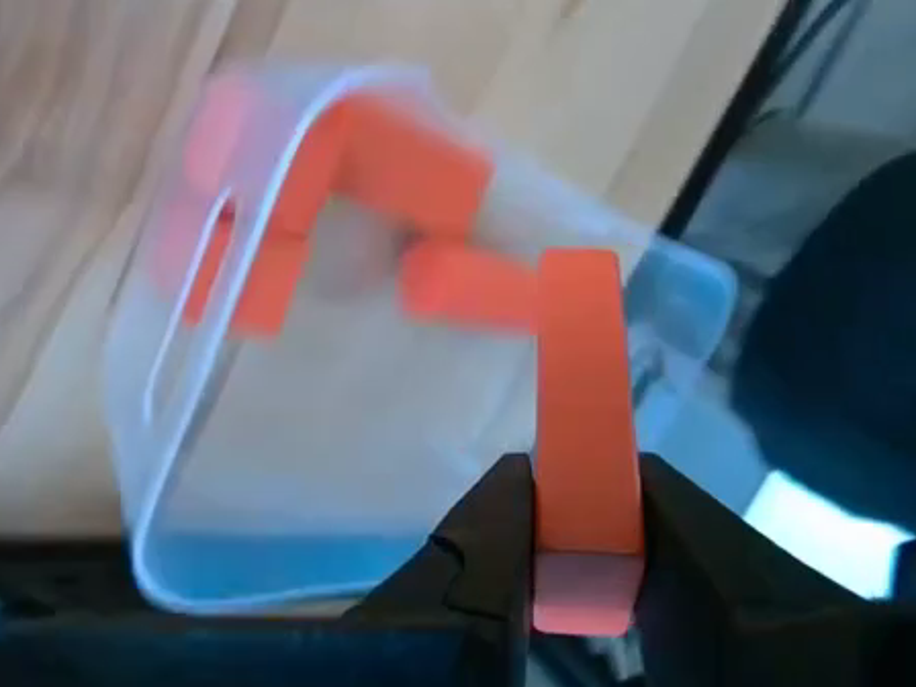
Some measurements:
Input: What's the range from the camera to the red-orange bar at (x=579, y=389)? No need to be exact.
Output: It's roughly 10 centimeters from the lens.
